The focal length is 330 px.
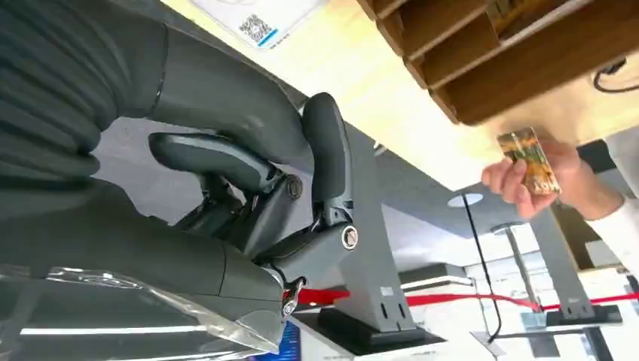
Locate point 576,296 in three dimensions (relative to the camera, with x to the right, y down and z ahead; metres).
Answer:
(2.038, 0.909, 2.563)

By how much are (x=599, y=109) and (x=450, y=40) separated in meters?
0.384

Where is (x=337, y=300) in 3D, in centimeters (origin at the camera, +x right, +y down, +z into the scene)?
(5.7, 39.9, 110.0)

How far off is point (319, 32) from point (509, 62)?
6.58 inches

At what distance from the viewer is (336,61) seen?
0.328 meters

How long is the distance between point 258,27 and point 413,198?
2543mm

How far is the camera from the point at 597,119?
0.452 metres

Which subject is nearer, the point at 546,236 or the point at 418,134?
the point at 418,134

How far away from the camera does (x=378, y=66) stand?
13.40 inches

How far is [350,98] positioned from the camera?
37.8 centimetres

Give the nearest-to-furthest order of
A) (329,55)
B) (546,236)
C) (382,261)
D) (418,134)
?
(329,55)
(418,134)
(382,261)
(546,236)

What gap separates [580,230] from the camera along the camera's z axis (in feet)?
6.795

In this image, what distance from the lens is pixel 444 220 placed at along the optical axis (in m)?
3.229

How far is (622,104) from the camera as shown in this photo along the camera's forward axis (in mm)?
425

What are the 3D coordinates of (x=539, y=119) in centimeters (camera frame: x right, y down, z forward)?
(30.1, -8.6, 44.4)

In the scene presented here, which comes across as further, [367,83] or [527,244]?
[527,244]

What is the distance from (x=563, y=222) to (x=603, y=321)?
990 millimetres

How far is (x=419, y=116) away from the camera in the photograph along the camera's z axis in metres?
0.421

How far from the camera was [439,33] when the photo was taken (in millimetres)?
168

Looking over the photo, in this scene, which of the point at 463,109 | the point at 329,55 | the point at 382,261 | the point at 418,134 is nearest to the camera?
the point at 463,109

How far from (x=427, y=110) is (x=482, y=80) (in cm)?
22.0

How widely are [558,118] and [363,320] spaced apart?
30.55 inches
